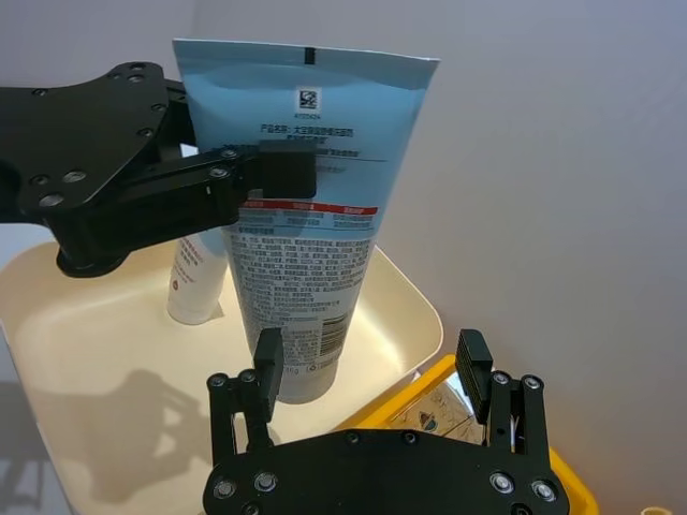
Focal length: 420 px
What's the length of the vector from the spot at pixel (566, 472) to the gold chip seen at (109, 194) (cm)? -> Not in this picture
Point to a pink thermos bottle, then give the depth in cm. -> Not found
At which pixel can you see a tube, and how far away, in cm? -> (302, 236), 15.5 cm
